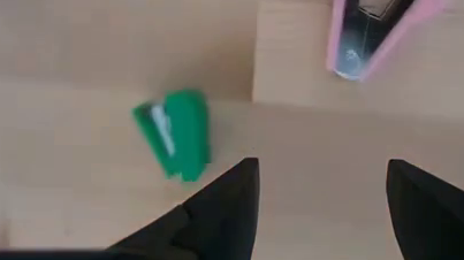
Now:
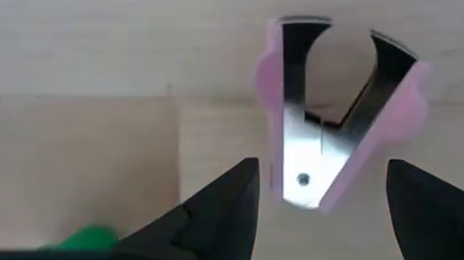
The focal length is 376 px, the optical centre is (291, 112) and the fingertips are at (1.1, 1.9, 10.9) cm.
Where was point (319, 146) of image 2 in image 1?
[363, 33]
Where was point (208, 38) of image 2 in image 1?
out of view
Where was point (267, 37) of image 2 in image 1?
out of view
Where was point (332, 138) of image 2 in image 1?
[373, 27]
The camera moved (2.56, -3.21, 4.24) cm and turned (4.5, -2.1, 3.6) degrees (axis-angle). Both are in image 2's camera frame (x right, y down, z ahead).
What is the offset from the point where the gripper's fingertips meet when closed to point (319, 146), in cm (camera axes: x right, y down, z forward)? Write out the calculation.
Same point in image 1: (363, 33)
Lens distortion: small
Corrected for the turn = (363, 33) rotated by (-4.5, 2.1, -3.6) degrees = (372, 58)
Shift in y = 58 − 146 = -88 px
Pixels from centre = 58 − 112 = -54 px
Depth = (focal length × move down − pixels from centre × move ahead) / shift = (376 × (-3.21) − (-54) × 4.24) / (-88) = (-1206.96 − (-228.96)) / (-88) = -978 / (-88) = 11.1 cm
Right of the camera = (x − centre x) × depth / focal length = (319 − 291) × 11.1 / 376 = 0.8 cm
Down from the camera = (y − centre y) × depth / focal length = (146 − 112) × 11.1 / 376 = 1.0 cm
Offset = (right, down, depth) − fingertips = (0.8, 1.0, 11.1) − (1.1, 1.9, 10.9) = (-0.3, -0.9, 0.2) cm
Between the fingers? yes
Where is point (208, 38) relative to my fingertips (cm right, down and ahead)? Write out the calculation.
Same point in image 1: out of view, so can't triangulate
Depth by eye ≈ 11.5 cm
Right of the camera = (x − centre x) × depth / focal length = (208 − 291) × 11.5 / 376 = -2.5 cm
Down from the camera = (y − centre y) × depth / focal length = (38 − 112) × 11.5 / 376 = -2.3 cm
Offset = (right, down, depth) − fingertips = (-2.5, -2.3, 11.5) − (1.1, 1.9, 10.9) = (-3.6, -4.2, 0.6) cm
Between the fingers? no
